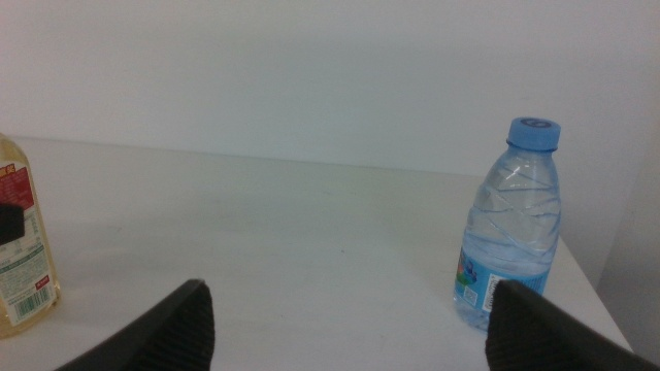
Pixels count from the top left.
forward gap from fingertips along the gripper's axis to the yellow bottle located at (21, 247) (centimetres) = 19
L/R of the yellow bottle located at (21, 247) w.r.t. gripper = left
